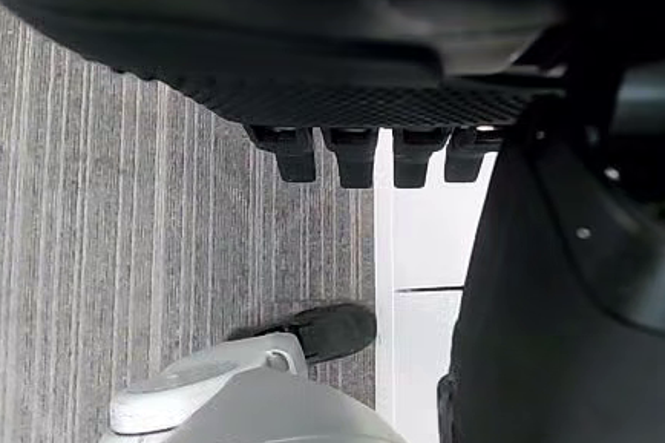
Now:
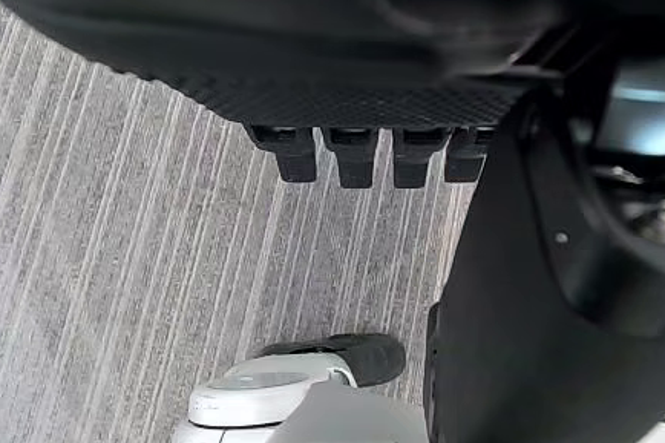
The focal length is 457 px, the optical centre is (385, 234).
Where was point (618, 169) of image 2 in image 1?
moved
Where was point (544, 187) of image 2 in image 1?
on the gripper
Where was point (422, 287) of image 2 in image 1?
[338, 225]
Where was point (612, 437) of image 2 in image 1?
on the gripper
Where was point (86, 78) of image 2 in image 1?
out of view
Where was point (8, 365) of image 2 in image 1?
out of view
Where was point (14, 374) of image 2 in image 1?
out of view
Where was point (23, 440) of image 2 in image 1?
out of view
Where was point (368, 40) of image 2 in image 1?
on the gripper
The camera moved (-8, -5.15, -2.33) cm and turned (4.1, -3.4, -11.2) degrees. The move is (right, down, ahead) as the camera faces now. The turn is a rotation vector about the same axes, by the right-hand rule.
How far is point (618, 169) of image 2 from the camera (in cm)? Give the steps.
In image 1: it moved, so can't triangulate
Depth by eye ≈ 5.3 cm
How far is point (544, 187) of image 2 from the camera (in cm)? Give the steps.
In image 1: it moves with the camera, so can't triangulate
Depth by eye ≈ 5.4 cm
